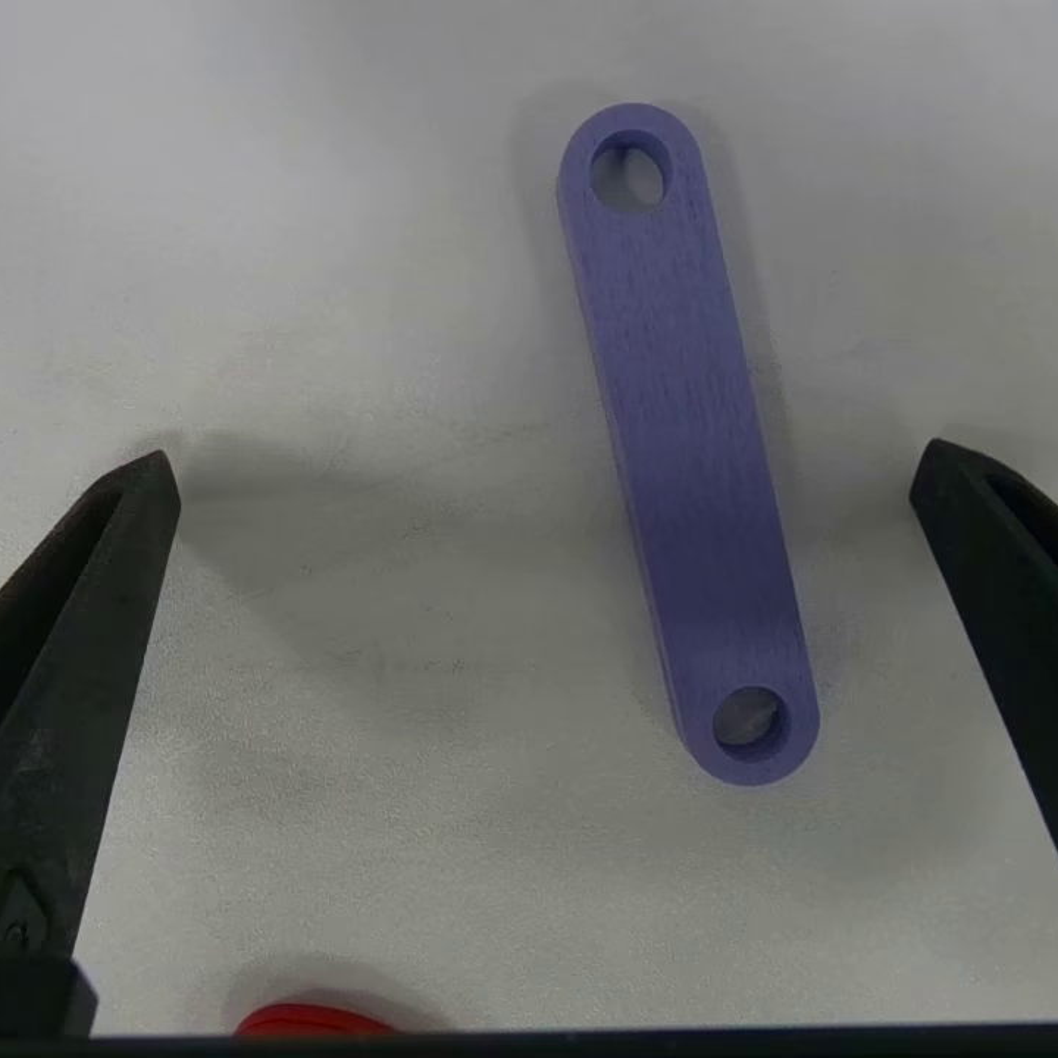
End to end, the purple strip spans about 88 millimetres.
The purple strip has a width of 18 millimetres.
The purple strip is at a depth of 119 millimetres.
